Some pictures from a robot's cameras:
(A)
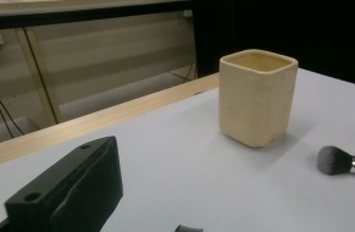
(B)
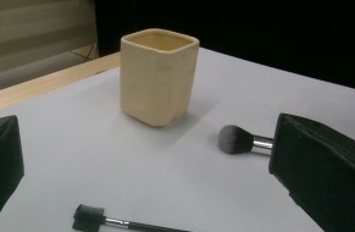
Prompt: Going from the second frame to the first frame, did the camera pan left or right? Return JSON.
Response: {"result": "left"}

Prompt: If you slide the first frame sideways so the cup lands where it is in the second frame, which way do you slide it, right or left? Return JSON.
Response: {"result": "left"}

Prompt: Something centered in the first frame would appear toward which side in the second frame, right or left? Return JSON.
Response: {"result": "left"}

